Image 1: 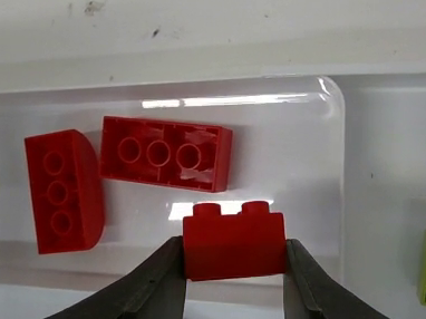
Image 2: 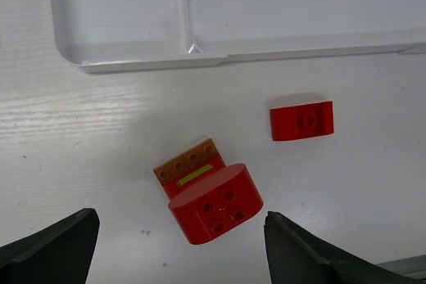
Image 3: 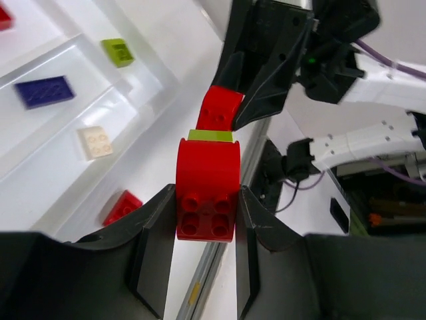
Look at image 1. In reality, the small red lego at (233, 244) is 2.0 cm wide.
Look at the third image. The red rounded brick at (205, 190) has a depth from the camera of 13.2 cm.
